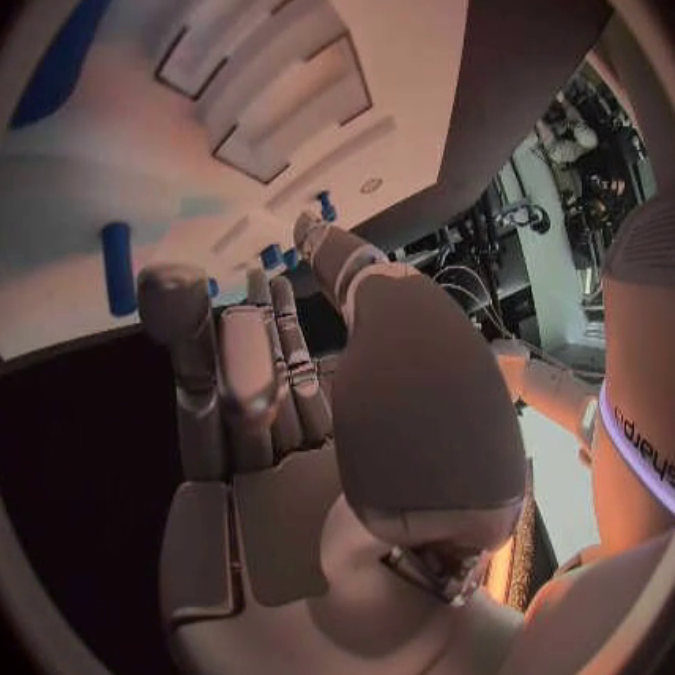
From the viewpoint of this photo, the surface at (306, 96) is 6.3 centimetres away.
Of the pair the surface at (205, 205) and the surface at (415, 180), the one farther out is the surface at (415, 180).
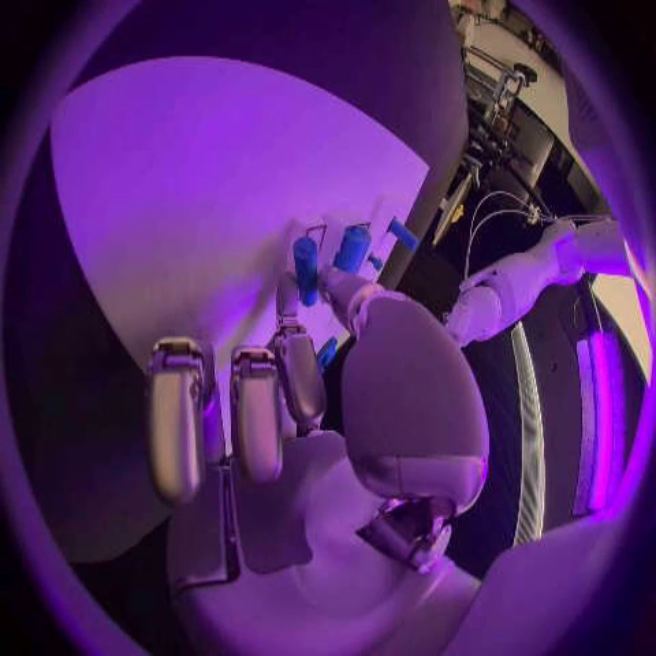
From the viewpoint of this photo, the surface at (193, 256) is 7.4 centimetres away.
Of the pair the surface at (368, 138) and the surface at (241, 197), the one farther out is the surface at (368, 138).
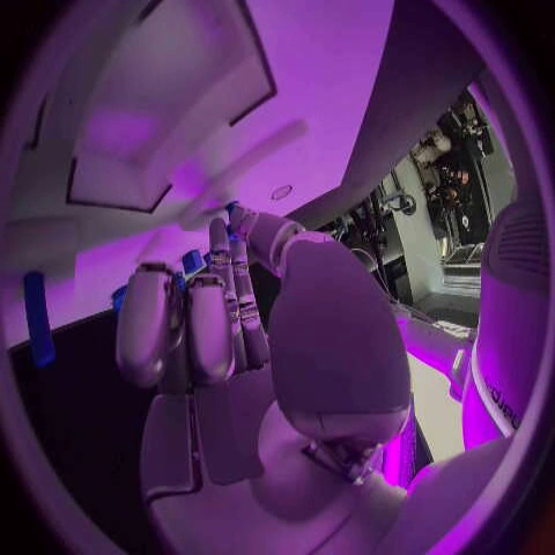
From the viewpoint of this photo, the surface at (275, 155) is 9.5 centimetres away.
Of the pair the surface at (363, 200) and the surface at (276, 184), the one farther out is the surface at (363, 200).
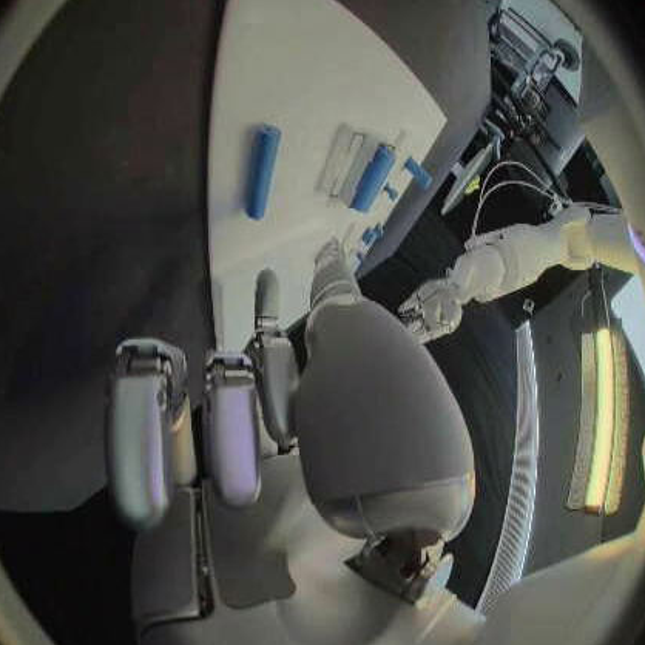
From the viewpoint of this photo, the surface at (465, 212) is 211.2 centimetres away.
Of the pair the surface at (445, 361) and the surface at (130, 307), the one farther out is the surface at (445, 361).
